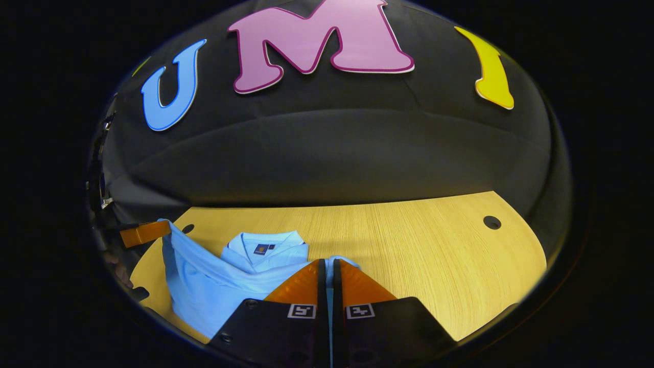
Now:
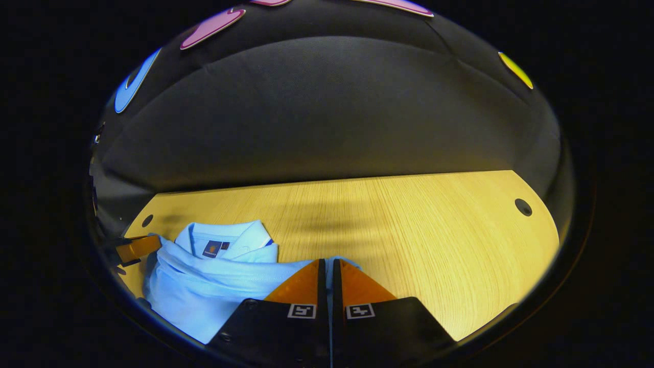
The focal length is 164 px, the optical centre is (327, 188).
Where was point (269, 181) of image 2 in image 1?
[299, 205]
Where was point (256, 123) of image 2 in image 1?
[295, 169]
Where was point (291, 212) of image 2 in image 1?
[316, 226]
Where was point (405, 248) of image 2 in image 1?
[385, 247]
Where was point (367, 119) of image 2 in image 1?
[365, 168]
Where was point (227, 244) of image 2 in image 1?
[273, 246]
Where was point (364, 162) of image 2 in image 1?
[364, 194]
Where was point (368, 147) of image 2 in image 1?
[366, 185]
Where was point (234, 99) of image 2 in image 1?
[280, 152]
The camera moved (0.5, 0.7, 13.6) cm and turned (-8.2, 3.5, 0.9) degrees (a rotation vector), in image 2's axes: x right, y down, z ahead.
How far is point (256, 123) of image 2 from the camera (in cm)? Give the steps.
In image 1: (295, 169)
Lens distortion: too large to triangulate
Depth ~ 19.0 cm
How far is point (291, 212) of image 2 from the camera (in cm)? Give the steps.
In image 1: (316, 226)
Lens distortion: too large to triangulate
Depth ~ 22.3 cm
